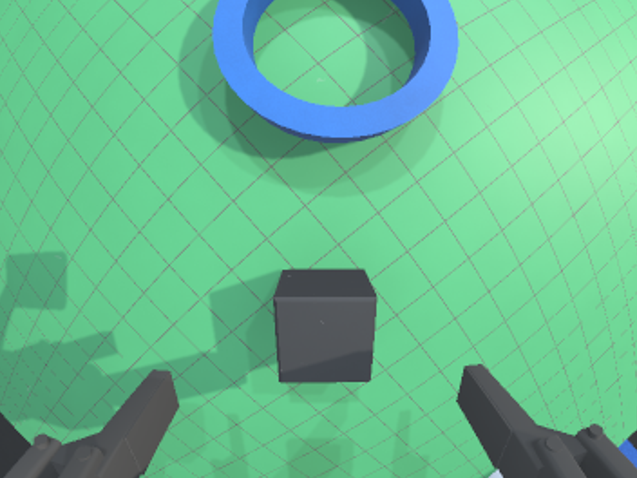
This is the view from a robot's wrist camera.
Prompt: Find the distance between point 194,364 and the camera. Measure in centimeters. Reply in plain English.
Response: 16.9 centimetres or so.

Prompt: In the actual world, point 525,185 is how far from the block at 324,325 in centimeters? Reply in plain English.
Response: The distance is about 12.7 centimetres.

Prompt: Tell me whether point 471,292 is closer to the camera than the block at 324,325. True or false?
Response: False

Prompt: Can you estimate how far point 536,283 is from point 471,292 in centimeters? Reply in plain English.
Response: I'd say 4.5 centimetres.

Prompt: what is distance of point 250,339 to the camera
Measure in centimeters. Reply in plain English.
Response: Close to 16.6 centimetres.

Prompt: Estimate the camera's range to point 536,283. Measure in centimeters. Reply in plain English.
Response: Roughly 16.0 centimetres.

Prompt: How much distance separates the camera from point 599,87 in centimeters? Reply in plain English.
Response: Point 599,87 sits about 13.6 centimetres away.

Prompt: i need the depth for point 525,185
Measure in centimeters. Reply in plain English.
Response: I'd say 14.9 centimetres.

